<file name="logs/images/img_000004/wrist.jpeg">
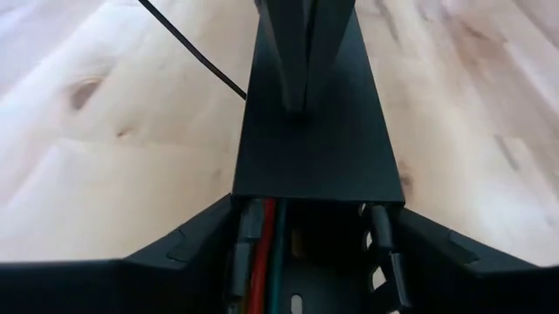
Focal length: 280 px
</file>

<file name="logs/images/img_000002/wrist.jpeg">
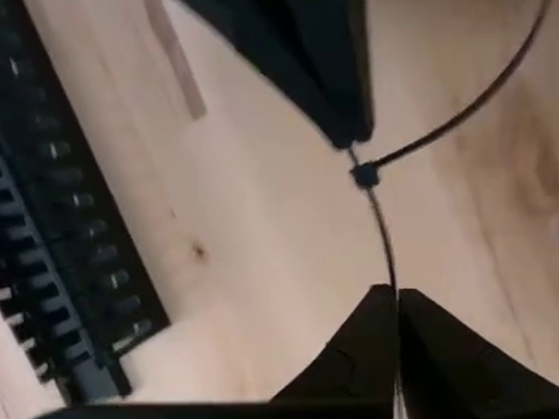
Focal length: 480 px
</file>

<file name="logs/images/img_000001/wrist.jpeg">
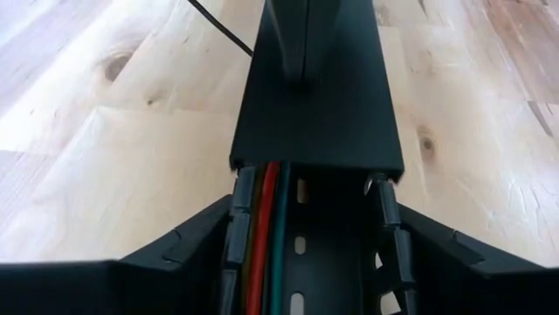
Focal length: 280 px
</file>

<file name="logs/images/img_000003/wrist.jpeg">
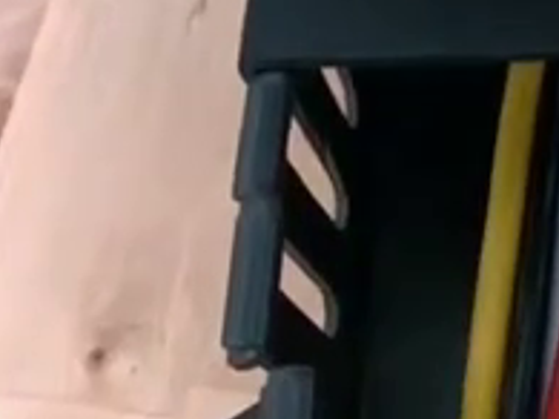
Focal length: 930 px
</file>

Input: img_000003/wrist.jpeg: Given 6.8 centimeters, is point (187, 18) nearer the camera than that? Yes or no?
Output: No
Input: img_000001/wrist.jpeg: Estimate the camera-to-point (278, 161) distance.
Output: Point (278, 161) has a depth from the camera of 9.7 centimeters.
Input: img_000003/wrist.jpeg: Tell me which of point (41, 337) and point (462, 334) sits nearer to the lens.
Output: For point (41, 337) versus point (462, 334), closer to the camera is point (462, 334).
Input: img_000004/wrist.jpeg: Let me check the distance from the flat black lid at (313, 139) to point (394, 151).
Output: As the crow flies, the flat black lid at (313, 139) to point (394, 151) is 8.1 centimeters.
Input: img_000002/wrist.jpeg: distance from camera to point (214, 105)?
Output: Relative to the camera, point (214, 105) sits at a depth of 23.2 centimeters.
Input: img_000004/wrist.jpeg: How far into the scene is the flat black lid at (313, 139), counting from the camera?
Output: Relative to the camera, the flat black lid at (313, 139) sits at a depth of 9.8 centimeters.
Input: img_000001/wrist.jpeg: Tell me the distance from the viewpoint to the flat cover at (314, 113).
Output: The camera is separated from the flat cover at (314, 113) by 10.7 centimeters.
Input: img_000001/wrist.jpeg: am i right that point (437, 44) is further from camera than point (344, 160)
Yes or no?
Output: Yes
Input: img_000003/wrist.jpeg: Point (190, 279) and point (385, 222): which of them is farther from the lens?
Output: Of the pair point (190, 279) and point (385, 222), the one farther out is point (190, 279).
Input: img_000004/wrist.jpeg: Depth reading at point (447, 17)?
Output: The range from the camera to point (447, 17) is 29.2 centimeters.
